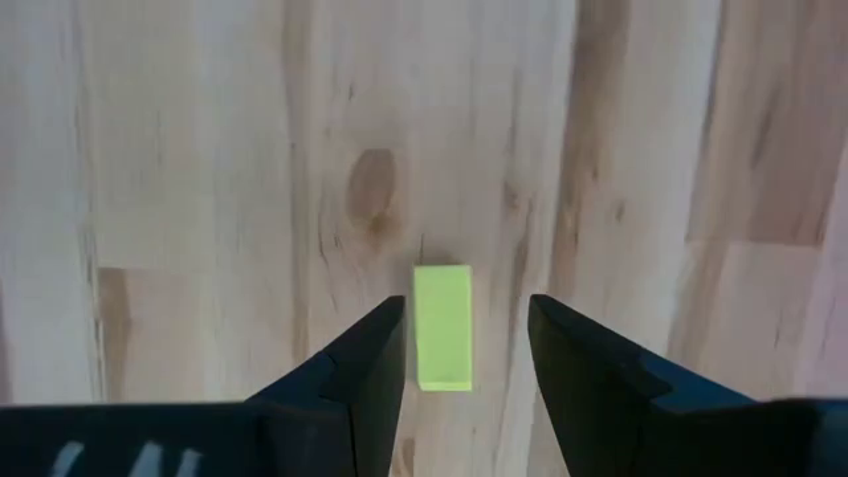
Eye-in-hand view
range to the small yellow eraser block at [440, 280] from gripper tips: 4.0 cm
